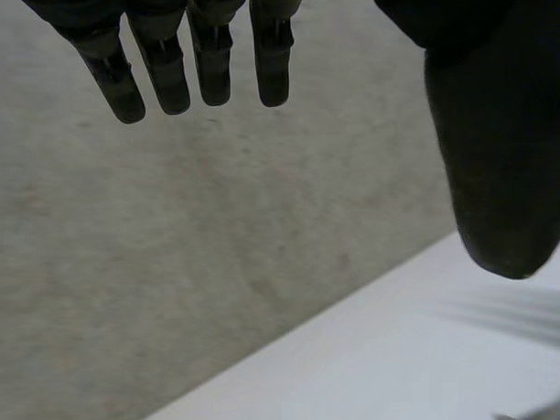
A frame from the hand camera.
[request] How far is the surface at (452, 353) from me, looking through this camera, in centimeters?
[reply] 43.7 centimeters
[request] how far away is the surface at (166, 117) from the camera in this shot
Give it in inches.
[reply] 25.4 inches
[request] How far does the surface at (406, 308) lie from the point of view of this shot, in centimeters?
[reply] 59.3 centimeters
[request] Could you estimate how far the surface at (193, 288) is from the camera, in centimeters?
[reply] 63.7 centimeters
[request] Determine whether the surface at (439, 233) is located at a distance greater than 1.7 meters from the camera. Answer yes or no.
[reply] no
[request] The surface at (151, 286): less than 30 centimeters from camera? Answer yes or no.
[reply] no
